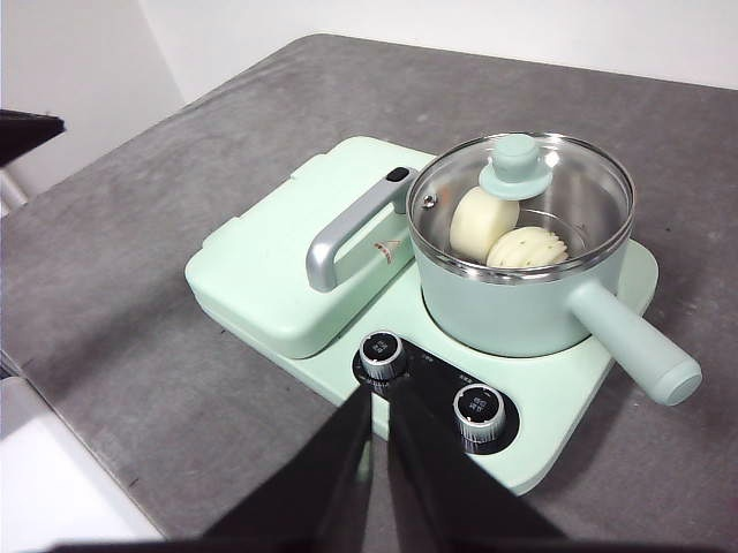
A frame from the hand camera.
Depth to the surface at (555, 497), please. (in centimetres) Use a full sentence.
Looking through the camera, the surface at (555, 497) is about 36.5cm away.
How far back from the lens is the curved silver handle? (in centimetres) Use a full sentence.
From the lens, the curved silver handle is about 41.3cm away.
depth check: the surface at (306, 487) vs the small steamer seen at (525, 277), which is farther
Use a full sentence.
Of the pair the surface at (306, 487) and the small steamer seen at (525, 277), the one farther out is the small steamer seen at (525, 277).
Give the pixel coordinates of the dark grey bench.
(140, 300)
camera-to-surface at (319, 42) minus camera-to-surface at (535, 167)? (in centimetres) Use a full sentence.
The front-to-back separation from the surface at (535, 167) back to the surface at (319, 42) is 67.8cm.
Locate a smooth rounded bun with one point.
(483, 222)
